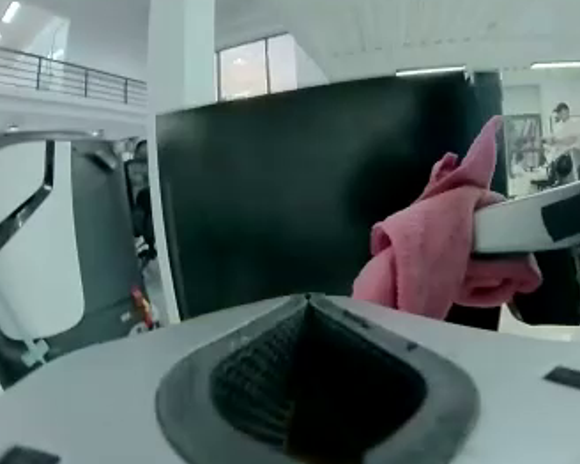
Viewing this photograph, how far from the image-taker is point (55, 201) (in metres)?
0.915

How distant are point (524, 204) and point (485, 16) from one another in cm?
408.1

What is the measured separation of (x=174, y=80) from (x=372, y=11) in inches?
111.10

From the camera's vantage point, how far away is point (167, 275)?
124.2 cm

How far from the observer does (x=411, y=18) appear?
245.7 cm

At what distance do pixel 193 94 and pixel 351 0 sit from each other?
2151 millimetres

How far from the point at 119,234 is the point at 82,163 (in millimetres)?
378

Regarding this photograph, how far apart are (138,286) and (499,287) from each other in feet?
4.889

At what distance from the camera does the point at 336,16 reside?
2496 millimetres

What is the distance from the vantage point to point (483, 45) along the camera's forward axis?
295.3 cm

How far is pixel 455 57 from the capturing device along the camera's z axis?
327.0cm

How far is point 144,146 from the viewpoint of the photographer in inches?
73.53

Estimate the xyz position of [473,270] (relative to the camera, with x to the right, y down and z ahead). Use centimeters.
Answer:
(13.2, 3.4, 17.6)

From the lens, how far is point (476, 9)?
2.060 meters

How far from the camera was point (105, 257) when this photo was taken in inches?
44.76

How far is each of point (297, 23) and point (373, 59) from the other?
81.05 inches

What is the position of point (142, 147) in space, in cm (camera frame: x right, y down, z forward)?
(-116.9, -61.0, 187.2)

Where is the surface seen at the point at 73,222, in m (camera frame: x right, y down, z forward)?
(-0.931, 0.004, 0.993)
